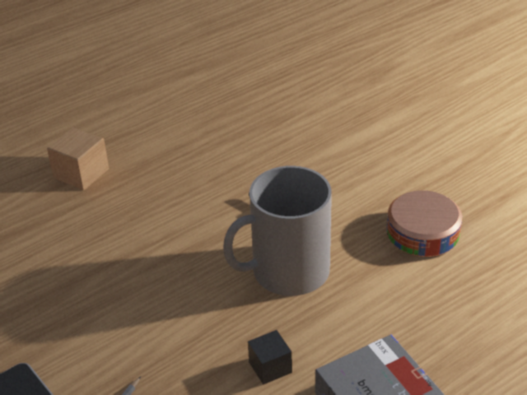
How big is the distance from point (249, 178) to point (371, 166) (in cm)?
15.7

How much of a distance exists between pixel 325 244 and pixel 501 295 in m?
0.202

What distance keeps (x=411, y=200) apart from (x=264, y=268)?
201mm

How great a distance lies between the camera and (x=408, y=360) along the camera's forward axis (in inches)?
36.96

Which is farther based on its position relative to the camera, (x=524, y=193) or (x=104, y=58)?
(x=104, y=58)

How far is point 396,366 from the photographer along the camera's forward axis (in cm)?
93.3

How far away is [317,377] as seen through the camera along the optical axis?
0.936 m

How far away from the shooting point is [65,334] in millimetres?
1028

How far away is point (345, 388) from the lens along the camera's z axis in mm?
914

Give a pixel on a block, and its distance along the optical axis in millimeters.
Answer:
(270,356), 953 millimeters

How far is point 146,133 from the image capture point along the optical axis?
1299 millimetres

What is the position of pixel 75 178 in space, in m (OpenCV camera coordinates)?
(-0.235, -0.024, 1.204)

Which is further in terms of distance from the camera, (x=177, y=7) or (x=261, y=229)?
(x=177, y=7)

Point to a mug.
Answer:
(286,240)

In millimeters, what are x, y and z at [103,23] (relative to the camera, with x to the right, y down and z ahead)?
(-254, -276, 1527)

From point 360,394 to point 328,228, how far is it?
0.645ft

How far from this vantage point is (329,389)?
91.7cm

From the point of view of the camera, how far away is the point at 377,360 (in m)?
0.939

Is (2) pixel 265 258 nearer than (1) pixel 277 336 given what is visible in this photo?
No
